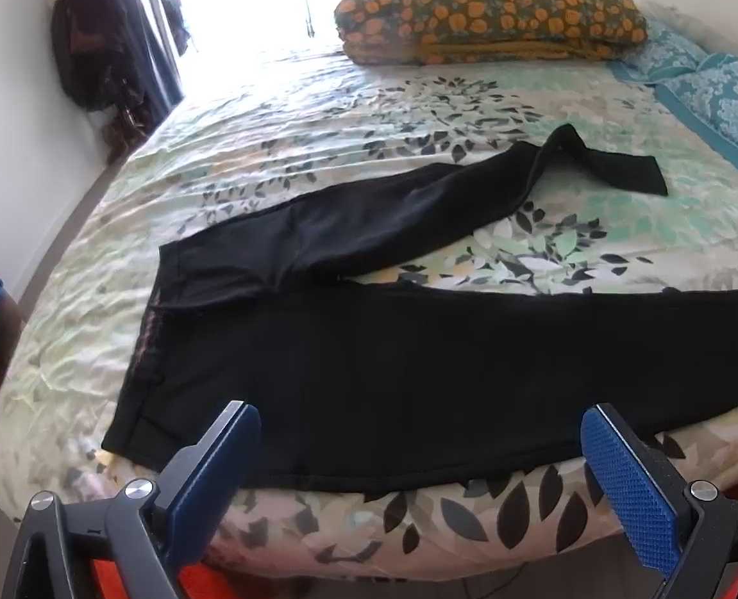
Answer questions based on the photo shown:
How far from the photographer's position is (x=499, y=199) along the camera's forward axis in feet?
1.746

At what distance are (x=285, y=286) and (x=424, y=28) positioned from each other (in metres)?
0.886

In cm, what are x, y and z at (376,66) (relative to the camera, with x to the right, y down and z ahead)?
(0.3, -70.0, 104.9)

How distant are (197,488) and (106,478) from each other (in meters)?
0.397

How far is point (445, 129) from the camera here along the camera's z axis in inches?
28.70

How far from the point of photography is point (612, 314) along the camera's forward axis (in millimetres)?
370

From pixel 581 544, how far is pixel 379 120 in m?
0.807

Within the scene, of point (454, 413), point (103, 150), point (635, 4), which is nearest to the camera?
point (454, 413)

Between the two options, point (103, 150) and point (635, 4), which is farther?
point (103, 150)

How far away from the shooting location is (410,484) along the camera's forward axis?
30.3 cm

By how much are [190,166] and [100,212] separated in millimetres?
252

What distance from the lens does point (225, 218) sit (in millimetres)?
629

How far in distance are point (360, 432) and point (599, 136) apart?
71.5 cm

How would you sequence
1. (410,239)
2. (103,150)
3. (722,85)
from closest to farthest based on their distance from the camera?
1. (410,239)
2. (722,85)
3. (103,150)

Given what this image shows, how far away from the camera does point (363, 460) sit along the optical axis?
0.321 metres

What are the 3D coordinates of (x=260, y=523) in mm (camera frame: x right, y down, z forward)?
(-100, 194, 298)

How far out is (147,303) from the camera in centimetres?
52.5

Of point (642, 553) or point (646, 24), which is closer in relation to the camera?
point (642, 553)

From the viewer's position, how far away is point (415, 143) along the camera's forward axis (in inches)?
27.33

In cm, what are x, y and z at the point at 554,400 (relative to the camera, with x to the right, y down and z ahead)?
(16.7, 9.4, 32.6)

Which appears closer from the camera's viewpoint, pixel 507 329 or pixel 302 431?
pixel 302 431

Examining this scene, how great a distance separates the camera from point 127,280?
0.580 meters

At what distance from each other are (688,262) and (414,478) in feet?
1.474
